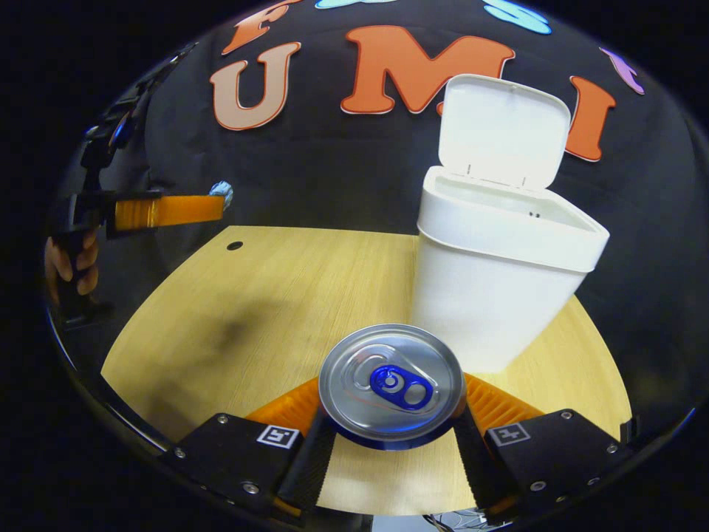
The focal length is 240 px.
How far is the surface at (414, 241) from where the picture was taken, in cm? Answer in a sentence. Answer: Measured from the camera, the surface at (414, 241) is 56.9 cm away.
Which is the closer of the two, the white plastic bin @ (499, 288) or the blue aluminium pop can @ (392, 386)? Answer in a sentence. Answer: Out of the white plastic bin @ (499, 288) and the blue aluminium pop can @ (392, 386), closest to the camera is the blue aluminium pop can.
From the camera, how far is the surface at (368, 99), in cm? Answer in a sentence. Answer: The distance between the lens and the surface at (368, 99) is 36.9 cm.
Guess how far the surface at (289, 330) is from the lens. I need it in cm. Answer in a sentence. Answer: The surface at (289, 330) sits 35.4 cm from the camera.
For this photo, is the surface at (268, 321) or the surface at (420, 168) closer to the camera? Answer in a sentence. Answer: Depth-wise, of the surface at (268, 321) and the surface at (420, 168), the nearer is the surface at (268, 321).
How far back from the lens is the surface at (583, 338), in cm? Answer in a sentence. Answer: The distance between the camera and the surface at (583, 338) comes out to 30.8 cm.
